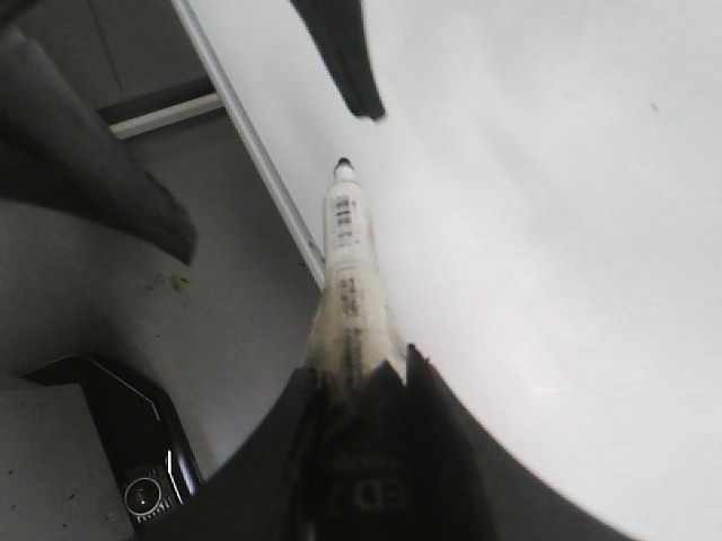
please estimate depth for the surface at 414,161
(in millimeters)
It's 351 millimeters away.
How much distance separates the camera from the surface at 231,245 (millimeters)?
It's about 1125 millimeters away.
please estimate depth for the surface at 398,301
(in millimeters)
Around 371 millimeters.
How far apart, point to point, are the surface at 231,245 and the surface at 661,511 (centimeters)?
About 95.5 centimeters apart.
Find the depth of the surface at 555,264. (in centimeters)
About 29.2 centimeters.
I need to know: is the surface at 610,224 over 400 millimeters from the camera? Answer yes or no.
no
